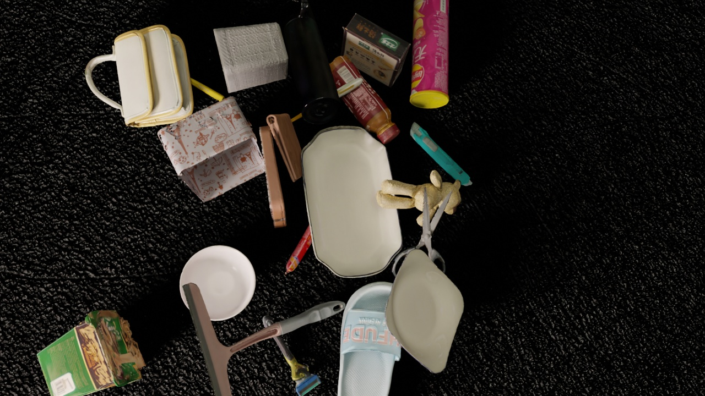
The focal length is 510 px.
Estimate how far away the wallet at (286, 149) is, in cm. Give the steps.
Edges: (273, 114), (300, 177)
True span across the line of sight ≈ 11.6 cm
Span in pixels = √((300 - 273)² + (177 - 114)²) = 69 px
Depth = focal length · true span / span in pixels = 510 · 11.6 / 69 = 85.7 cm
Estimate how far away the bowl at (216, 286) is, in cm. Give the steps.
Edges: (179, 283), (255, 283)
True span across the line of sight ≈ 12.6 cm
Span in pixels = 255 - 179 = 76 px
Depth = focal length · true span / span in pixels = 510 · 12.6 / 76 = 84.6 cm
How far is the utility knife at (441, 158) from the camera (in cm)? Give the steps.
Edges: (411, 126), (469, 185)
True span across the line of sight ≈ 15.4 cm
Span in pixels = √((469 - 411)² + (185 - 126)²) = 83 px
Depth = focal length · true span / span in pixels = 510 · 15.4 / 83 = 94.6 cm
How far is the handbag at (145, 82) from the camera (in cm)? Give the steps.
Edges: (84, 75), (189, 75)
True span across the line of sight ≈ 18.4 cm
Span in pixels = 189 - 84 = 105 px
Depth = focal length · true span / span in pixels = 510 · 18.4 / 105 = 89.4 cm
